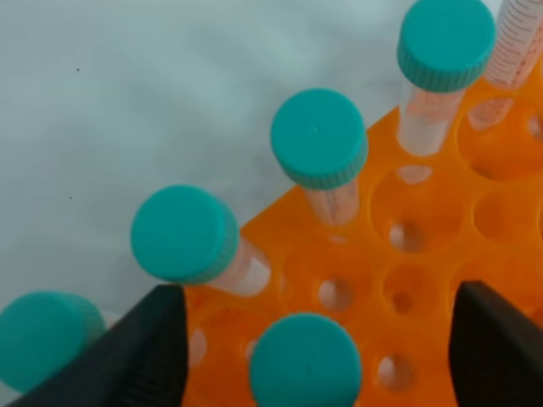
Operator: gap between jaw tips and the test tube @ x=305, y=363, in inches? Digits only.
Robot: 0.8
